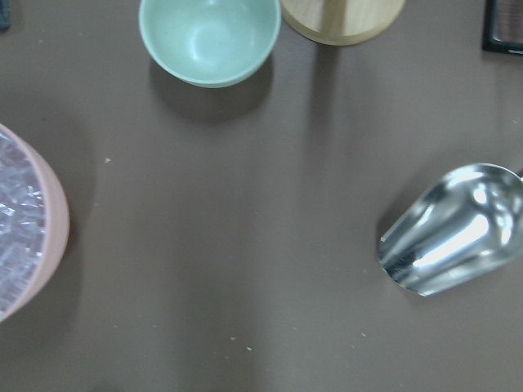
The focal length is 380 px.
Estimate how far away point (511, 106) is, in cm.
39.6
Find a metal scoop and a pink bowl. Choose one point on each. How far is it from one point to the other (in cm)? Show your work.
Metal scoop: at (460, 232), depth: about 36.6 cm
Pink bowl: at (55, 203), depth: about 33.2 cm
Difference across the image: about 37.5 cm
Depth difference = 36.6 - 33.2 = 3.4 cm
Distance = sqrt(difference across the image^2 + depth difference^2) = sqrt(37.5^2 + 3.4^2) = 37.7 cm
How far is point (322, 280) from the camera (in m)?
0.389
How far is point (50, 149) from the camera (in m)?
0.410
